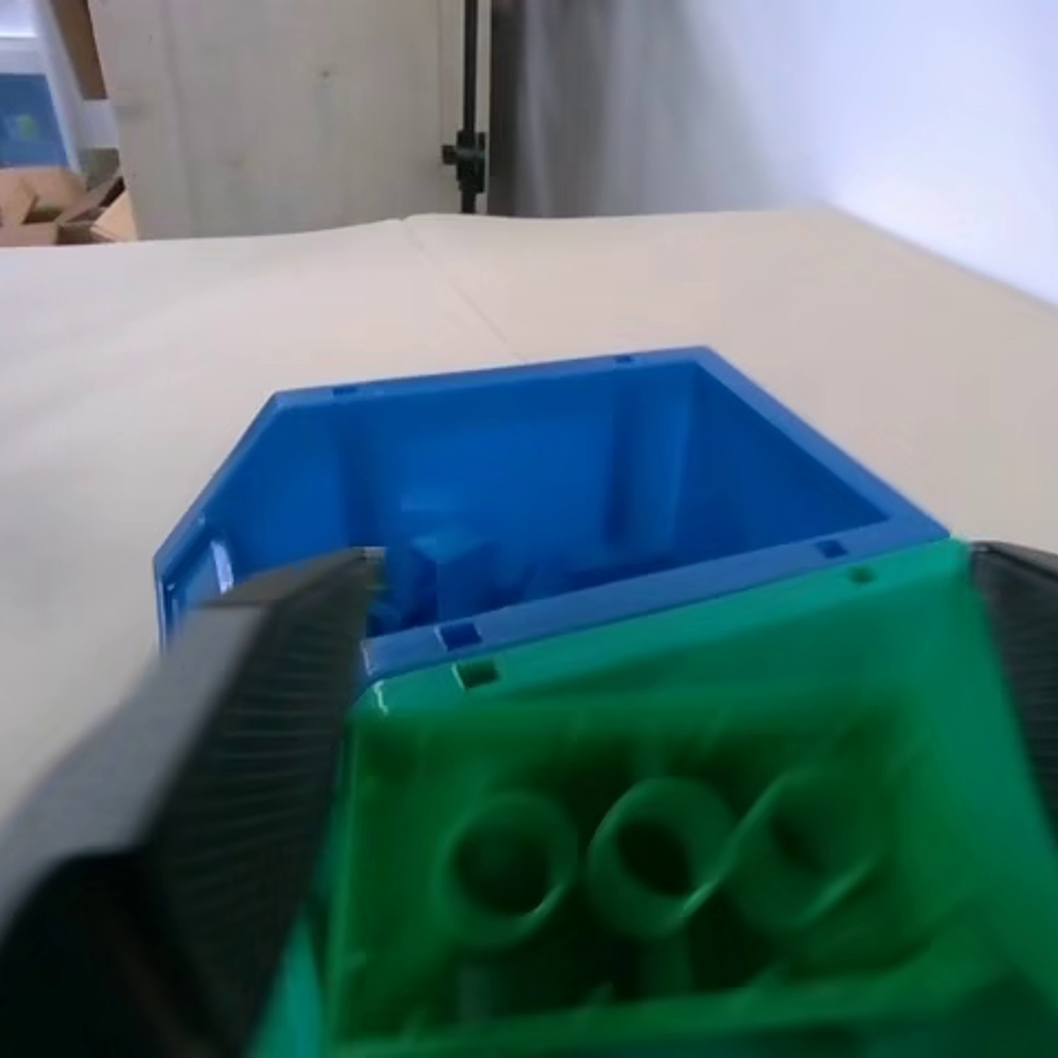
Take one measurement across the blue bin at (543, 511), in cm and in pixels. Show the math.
True size ≈ 19.3 cm
Endpoints: (157, 555), (871, 475)
Size in pixels = sqrt((871 - 157)^2 + (555 - 475)^2) = 718 px
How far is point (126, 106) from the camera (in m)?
0.846
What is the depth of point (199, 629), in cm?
7.1
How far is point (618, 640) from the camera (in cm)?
16.8
